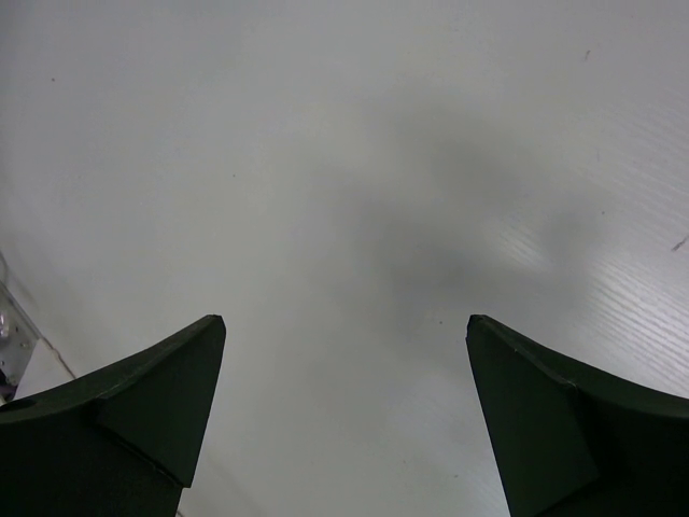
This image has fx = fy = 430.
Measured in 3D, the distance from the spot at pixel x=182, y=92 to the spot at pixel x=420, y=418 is thirty-eight centimetres.
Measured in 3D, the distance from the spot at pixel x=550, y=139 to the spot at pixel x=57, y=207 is fifty-five centimetres.
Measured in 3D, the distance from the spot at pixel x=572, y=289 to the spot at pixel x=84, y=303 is fifty-one centimetres.
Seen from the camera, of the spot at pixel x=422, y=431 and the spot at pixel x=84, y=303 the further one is the spot at pixel x=84, y=303.
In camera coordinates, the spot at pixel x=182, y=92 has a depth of forty-two centimetres.
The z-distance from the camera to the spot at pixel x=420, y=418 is thirty-three centimetres.
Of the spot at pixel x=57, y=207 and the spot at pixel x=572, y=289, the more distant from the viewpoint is the spot at pixel x=57, y=207.
